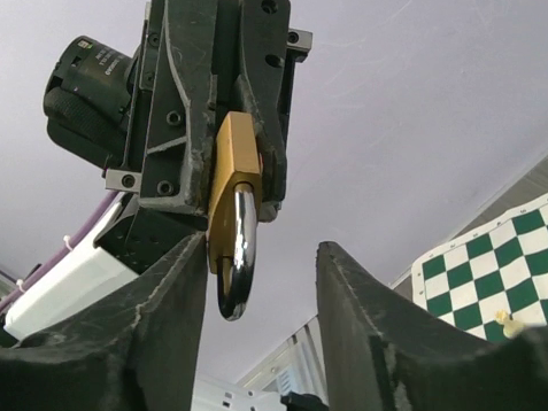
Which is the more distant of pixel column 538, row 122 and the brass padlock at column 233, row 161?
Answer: Pixel column 538, row 122.
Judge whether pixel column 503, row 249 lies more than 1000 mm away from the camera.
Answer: No.
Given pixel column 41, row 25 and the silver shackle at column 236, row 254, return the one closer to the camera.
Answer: The silver shackle at column 236, row 254.
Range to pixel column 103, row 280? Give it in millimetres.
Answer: Approximately 394 mm.
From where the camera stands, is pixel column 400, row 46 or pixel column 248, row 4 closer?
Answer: Pixel column 248, row 4.
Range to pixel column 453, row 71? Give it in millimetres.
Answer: Approximately 740 mm.
